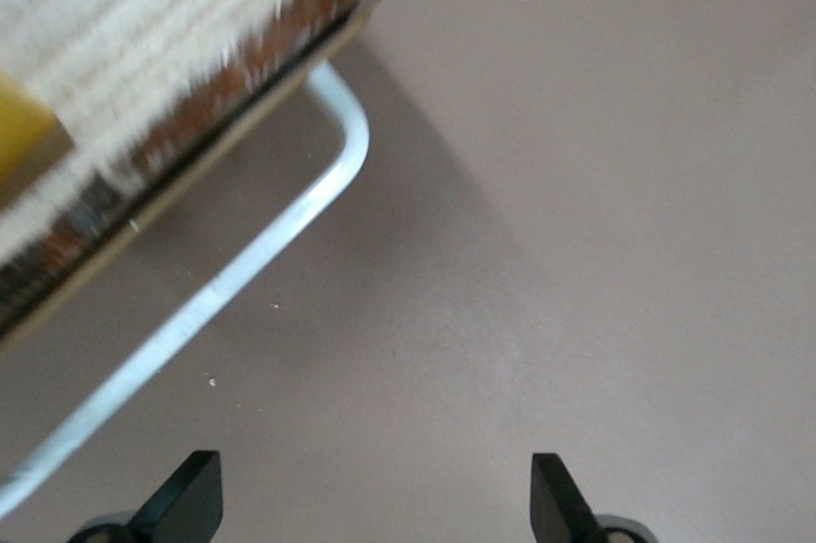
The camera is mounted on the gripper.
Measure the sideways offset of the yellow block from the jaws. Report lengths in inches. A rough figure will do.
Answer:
4 inches left, approximately.
